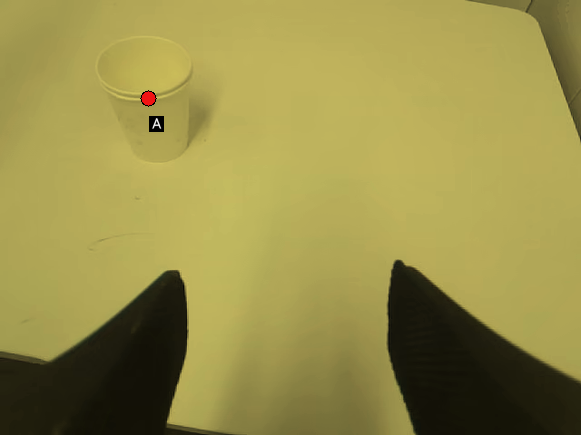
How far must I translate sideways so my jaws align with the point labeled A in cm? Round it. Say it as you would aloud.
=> Left: ten centimetres.
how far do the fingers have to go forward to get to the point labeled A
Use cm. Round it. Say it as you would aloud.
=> Twenty-four centimetres.
